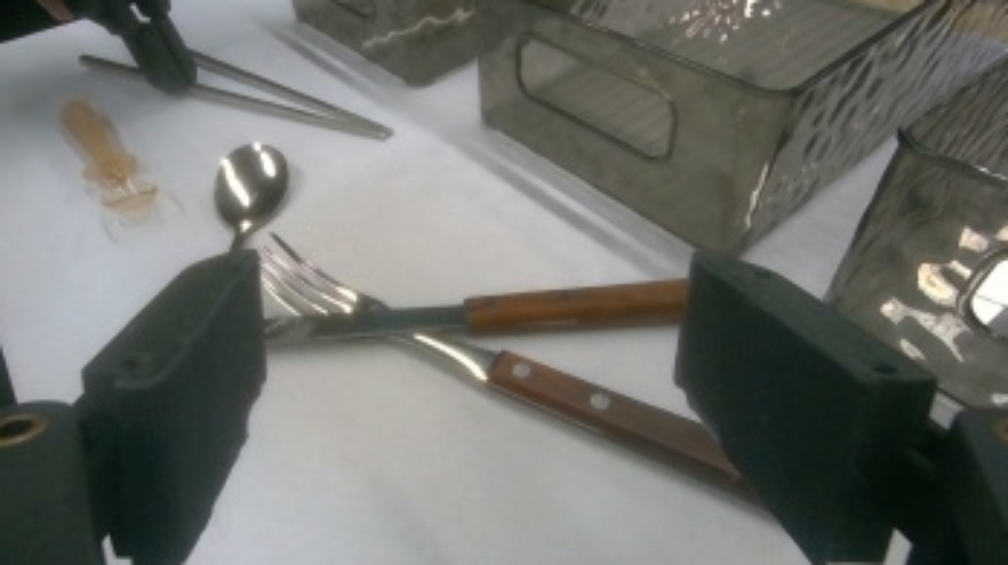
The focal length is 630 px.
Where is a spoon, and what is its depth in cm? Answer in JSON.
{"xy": [253, 175], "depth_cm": 30.2}
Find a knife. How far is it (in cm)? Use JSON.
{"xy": [632, 302], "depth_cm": 22.5}
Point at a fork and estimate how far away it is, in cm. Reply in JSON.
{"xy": [632, 424], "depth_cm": 19.1}
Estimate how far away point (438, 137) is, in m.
0.330
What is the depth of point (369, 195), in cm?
30.1
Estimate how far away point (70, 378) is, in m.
0.237
